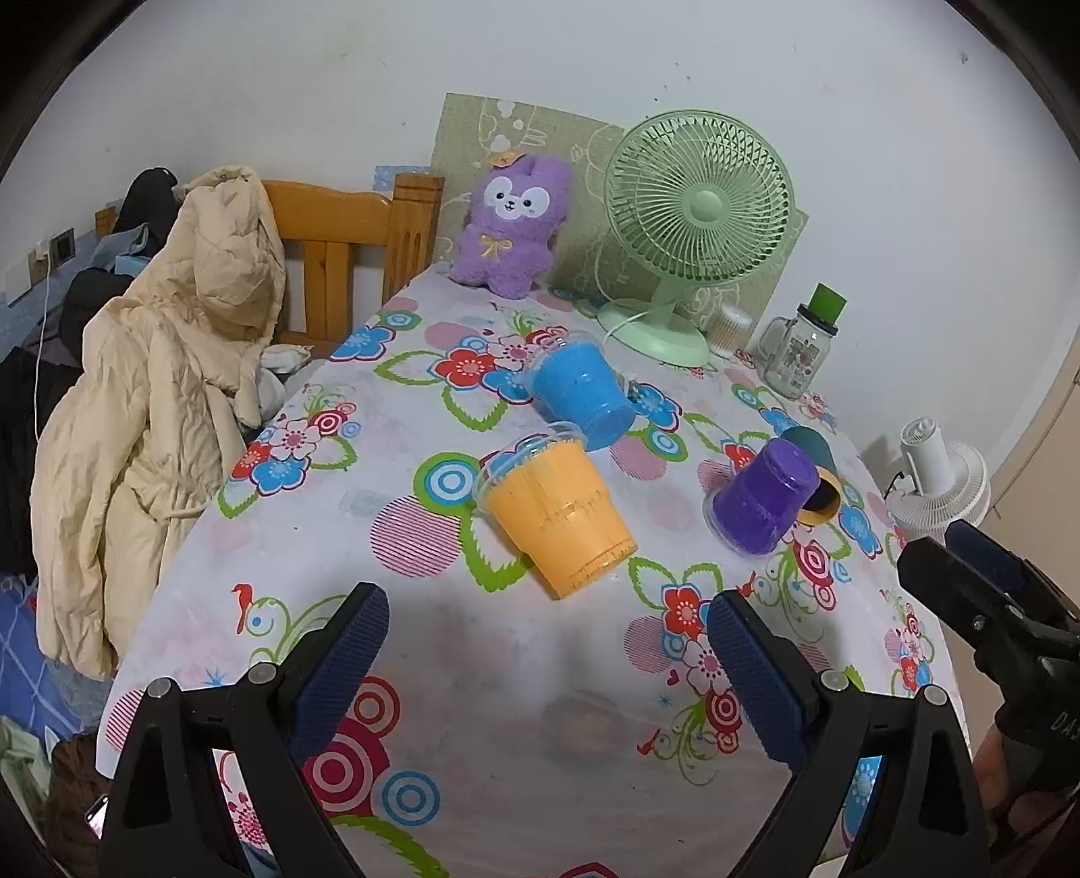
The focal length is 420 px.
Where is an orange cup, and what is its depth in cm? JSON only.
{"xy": [541, 489], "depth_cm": 21.6}
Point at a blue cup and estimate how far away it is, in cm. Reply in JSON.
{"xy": [572, 379], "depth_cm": 30.8}
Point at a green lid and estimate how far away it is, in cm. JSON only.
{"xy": [827, 303], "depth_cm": 46.8}
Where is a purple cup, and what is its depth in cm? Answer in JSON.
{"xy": [755, 510], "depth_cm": 27.8}
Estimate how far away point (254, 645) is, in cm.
16.4
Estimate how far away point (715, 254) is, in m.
0.387
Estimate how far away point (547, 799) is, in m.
0.153
